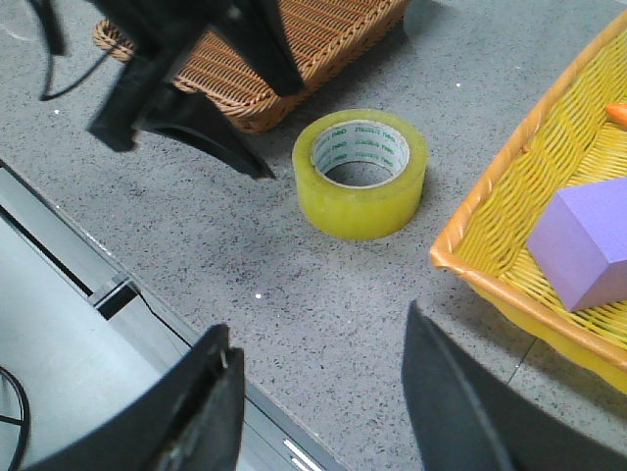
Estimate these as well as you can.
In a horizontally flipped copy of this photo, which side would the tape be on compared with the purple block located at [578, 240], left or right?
right

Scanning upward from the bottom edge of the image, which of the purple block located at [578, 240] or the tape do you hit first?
the purple block

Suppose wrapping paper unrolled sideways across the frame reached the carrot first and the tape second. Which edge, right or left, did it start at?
right

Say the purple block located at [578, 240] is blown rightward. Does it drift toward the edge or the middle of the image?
the edge

